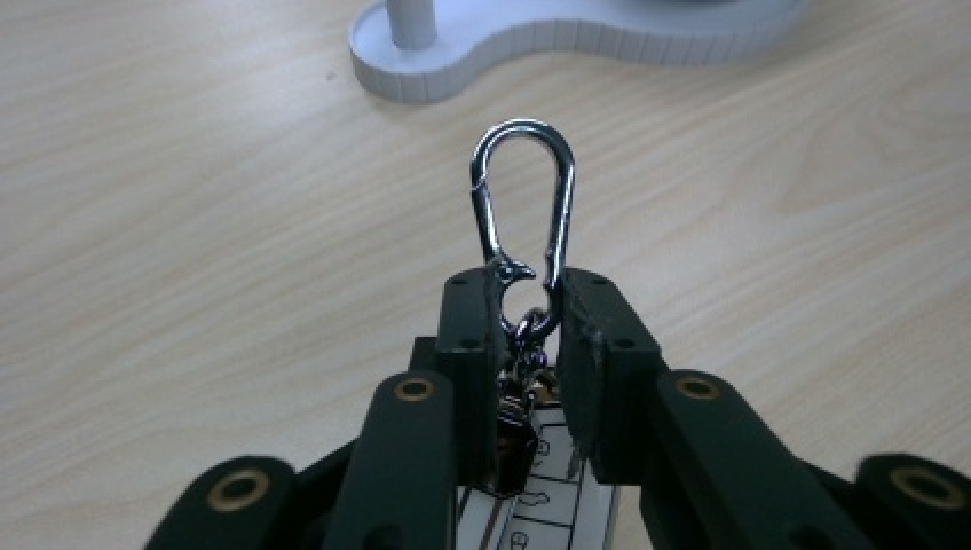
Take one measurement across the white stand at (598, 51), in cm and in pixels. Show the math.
Real size ≈ 18.6 cm
Endpoints: (351, 51), (754, 51)
Size in the image = 754 − 351 = 403 px
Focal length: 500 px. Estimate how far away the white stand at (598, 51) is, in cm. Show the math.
Depth = focal length × real size / size in the image = 500 × 18.6 / 403 = 23.1 cm
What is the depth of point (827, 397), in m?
0.157
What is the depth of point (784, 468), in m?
0.052
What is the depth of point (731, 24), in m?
0.223
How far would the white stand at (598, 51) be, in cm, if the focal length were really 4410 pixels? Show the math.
Depth = focal length × real size / size in the image = 4410 × 18.6 / 403 = 203.5 cm
